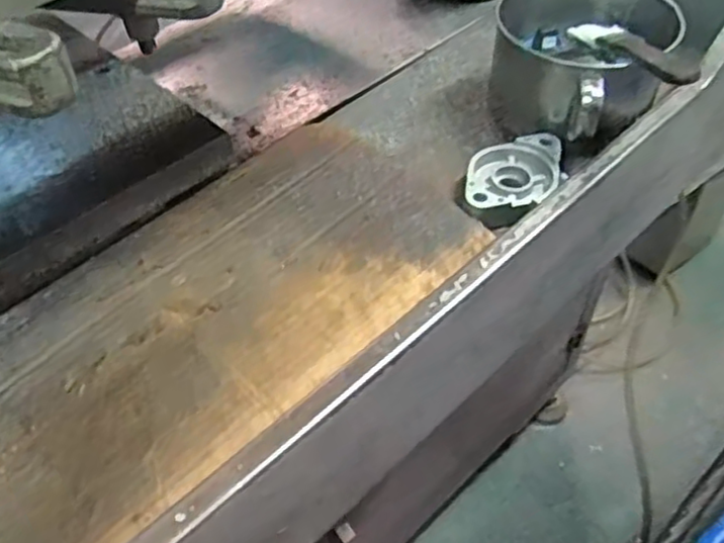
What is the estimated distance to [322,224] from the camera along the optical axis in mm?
486

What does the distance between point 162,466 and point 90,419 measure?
57 mm

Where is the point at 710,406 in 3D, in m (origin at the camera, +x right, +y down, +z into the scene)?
(0.672, 0.263, 1.400)

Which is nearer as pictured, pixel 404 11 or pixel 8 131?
pixel 8 131

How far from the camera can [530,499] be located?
1274mm

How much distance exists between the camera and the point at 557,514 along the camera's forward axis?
1.260 meters

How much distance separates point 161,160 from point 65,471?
234 millimetres

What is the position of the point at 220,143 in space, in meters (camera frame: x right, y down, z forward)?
(-0.108, -0.098, 0.523)

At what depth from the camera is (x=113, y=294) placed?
0.447m

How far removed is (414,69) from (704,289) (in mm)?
1082

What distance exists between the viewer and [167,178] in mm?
507

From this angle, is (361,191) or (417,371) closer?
(417,371)

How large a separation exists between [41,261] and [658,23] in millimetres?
491

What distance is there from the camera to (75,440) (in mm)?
388

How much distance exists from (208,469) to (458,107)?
14.99 inches

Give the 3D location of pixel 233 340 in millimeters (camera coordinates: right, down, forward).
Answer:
(-81, 43, 428)

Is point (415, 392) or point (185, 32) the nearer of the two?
point (415, 392)

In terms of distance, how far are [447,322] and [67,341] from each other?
237 millimetres

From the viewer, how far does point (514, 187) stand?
52.5 centimetres

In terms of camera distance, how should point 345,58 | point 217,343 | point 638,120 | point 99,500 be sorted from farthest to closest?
point 345,58 → point 638,120 → point 217,343 → point 99,500

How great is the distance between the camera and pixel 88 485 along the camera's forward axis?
370 mm

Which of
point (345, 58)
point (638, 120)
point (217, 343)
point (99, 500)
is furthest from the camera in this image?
point (345, 58)

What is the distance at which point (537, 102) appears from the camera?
0.556m
